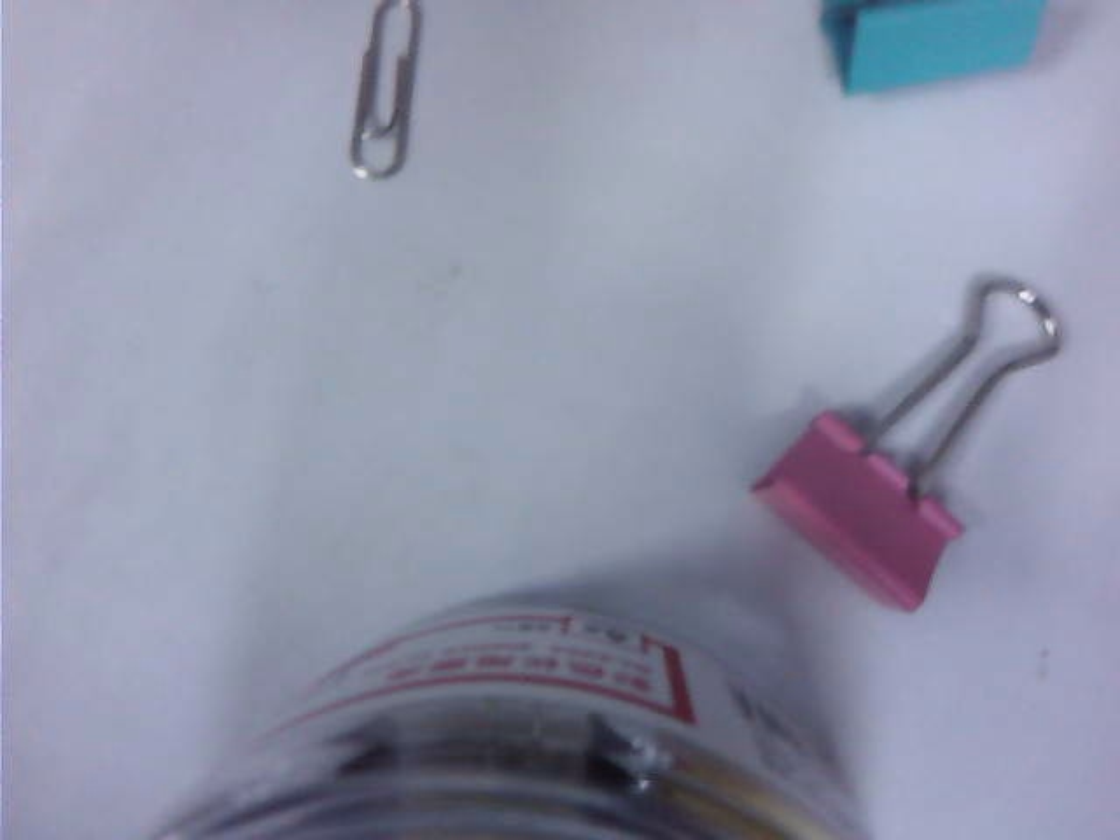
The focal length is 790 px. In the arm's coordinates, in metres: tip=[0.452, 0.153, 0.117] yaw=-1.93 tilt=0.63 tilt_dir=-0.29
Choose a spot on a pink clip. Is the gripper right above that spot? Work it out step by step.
Pink clip: at (868, 515)
Spot straight below the gripper: (495, 727)
Error right in the image ~ 0.049 m
Error up in the image ~ 0.026 m
Image right, in the arm's axes = (cos(yaw), sin(yaw)) = (cos(-1.93), sin(-1.93)) = (-0.352, -0.936)
Image up, in the arm's axes = (-sin(yaw), cos(yaw)) = (0.936, -0.352)
Move = error right * image right + error up * image up = 0.049 * (-0.352, -0.936) + 0.026 * (0.936, -0.352) = (0.007, -0.055) m
Target = tip + move = (0.452, 0.153) + (0.007, -0.055) = (0.459, 0.098) m
Length of the move = sqrt(0.007**2 + (-0.055)**2) = 0.055 m
Lined up (within 0.02 m)? 0.055 >= 0.02, so no
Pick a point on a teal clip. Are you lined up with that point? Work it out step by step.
Teal clip: at (888, 42)
Spot straight below the gripper: (495, 727)
Error right in the image ~ 0.049 m
Error up in the image ~ 0.090 m
Image right, in the arm's axes = (cos(yaw), sin(yaw)) = (cos(-1.93), sin(-1.93)) = (-0.352, -0.936)
Image up, in the arm's axes = (-sin(yaw), cos(yaw)) = (0.936, -0.352)
Move = error right * image right + error up * image up = 0.049 * (-0.352, -0.936) + 0.090 * (0.936, -0.352) = (0.067, -0.078) m
Target = tip + move = (0.452, 0.153) + (0.067, -0.078) = (0.519, 0.075) m
Length of the move = sqrt(0.067**2 + (-0.078)**2) = 0.103 m
Lined up (within 0.02 m)? 0.103 >= 0.02, so no
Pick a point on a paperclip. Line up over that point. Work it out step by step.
Paperclip: at (391, 130)
Spot straight below the gripper: (495, 727)
Error right in the image ~ -0.022 m
Error up in the image ~ 0.084 m
Image right, in the arm's axes = (cos(yaw), sin(yaw)) = (cos(-1.93), sin(-1.93)) = (-0.352, -0.936)
Image up, in the arm's axes = (-sin(yaw), cos(yaw)) = (0.936, -0.352)
Move = error right * image right + error up * image up = -0.022 * (-0.352, -0.936) + 0.084 * (0.936, -0.352) = (0.086, -0.009) m
Target = tip + move = (0.452, 0.153) + (0.086, -0.009) = (0.538, 0.144) m
Length of the move = sqrt(0.086**2 + (-0.009)**2) = 0.086 m
Already lined up (within 0.02 m)? 0.086 >= 0.02, so no
